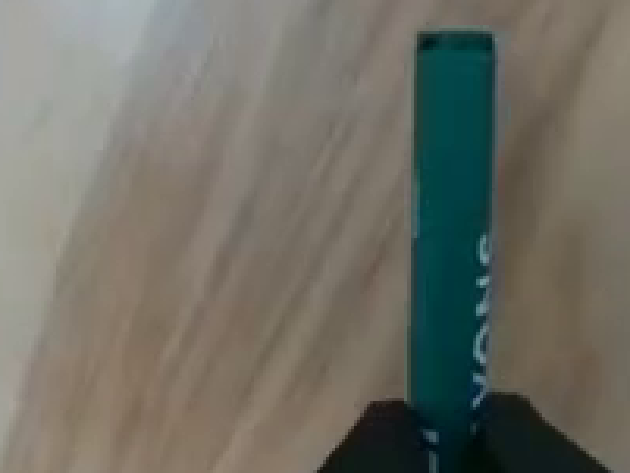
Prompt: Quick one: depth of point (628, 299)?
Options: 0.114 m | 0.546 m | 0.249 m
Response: 0.114 m

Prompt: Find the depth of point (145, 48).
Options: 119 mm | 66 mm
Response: 119 mm

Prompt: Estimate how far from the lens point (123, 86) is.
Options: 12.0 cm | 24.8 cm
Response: 12.0 cm

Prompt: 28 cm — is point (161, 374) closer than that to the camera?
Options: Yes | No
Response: Yes

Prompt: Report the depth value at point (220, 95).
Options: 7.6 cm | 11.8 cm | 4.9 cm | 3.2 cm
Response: 11.8 cm

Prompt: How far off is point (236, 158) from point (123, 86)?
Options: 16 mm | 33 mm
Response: 16 mm

